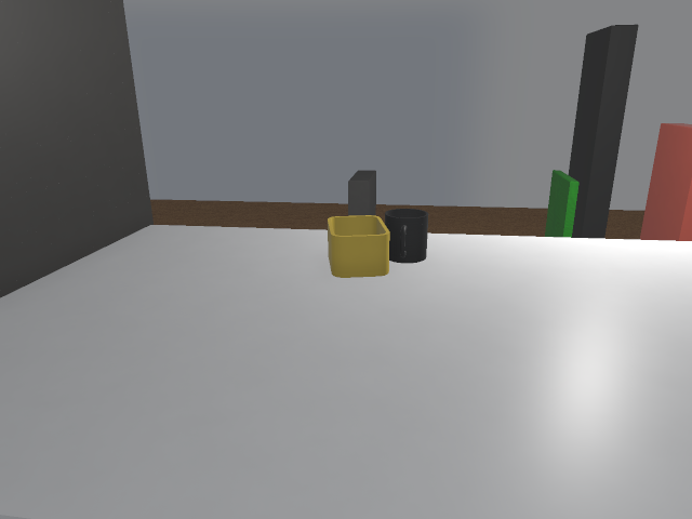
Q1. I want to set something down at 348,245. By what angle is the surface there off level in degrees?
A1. 90°.

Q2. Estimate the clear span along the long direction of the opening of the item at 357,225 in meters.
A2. 0.144 m.

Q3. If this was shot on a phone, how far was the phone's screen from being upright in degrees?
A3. 19°.

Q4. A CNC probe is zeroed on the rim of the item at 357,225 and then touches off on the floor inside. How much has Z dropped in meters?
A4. 0.073 m.

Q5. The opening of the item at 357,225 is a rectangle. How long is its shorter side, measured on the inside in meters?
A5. 0.097 m.

